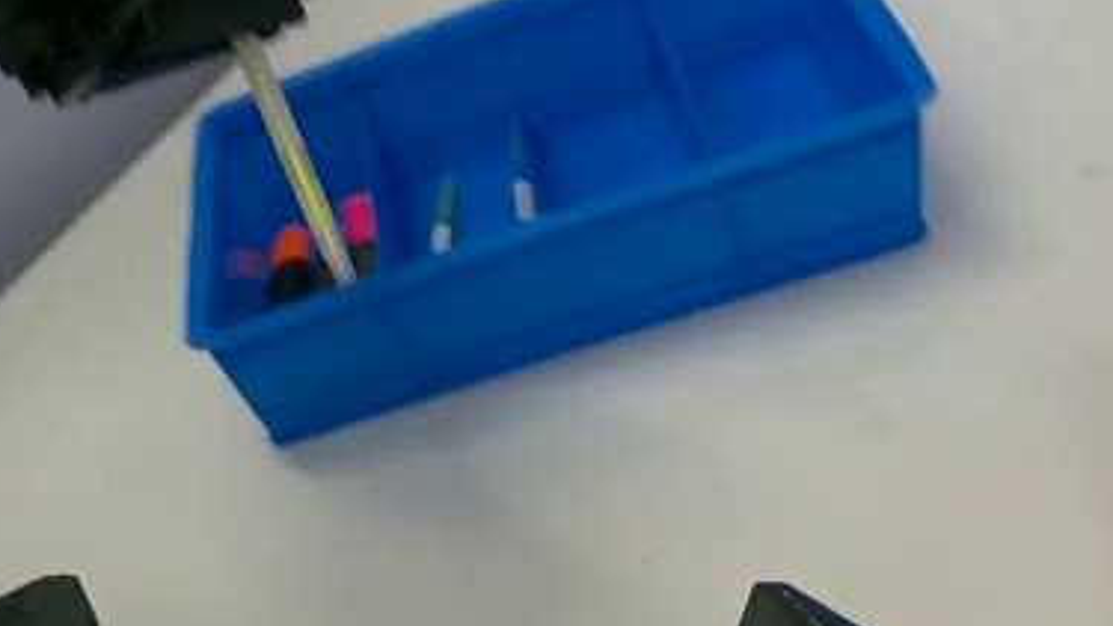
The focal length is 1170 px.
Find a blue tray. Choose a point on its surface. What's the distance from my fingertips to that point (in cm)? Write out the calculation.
Where the fingertips would meet: pixel (407, 610), depth ≈ 14.9 cm
Blue tray: pixel (615, 81), depth ≈ 66.2 cm
Ahead = object depth - fingertip depth = 66.2 - 14.9 = 51.3 cm
Right of the fingertips ≈ 9.8 cm
Down from the fingertips ≈ -23.5 cm
Straight-line distance = sqrt(ahead^2 + right^2 + down^2) = sqrt(51.3^2 + 9.8^2 + (-23.5)^2) = 57.3 cm
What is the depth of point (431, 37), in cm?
63.0
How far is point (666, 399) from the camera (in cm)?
53.4
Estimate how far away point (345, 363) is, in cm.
55.7
